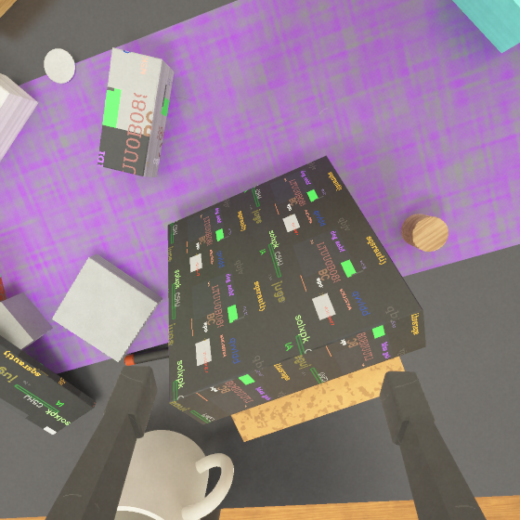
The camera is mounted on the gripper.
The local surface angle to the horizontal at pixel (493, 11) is 90°.
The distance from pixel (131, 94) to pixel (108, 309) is 166 millimeters.
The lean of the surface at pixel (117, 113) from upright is 90°.
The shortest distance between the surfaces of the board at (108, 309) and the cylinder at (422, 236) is 201 millimeters.
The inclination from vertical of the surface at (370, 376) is 90°.
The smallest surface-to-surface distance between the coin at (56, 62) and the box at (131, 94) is 40 millimeters.
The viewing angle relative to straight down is 12°.
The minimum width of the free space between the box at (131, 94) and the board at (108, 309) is 73 millimeters.
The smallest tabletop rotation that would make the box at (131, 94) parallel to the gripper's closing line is 77°.
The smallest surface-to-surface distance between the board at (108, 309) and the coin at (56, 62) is 132 millimeters.
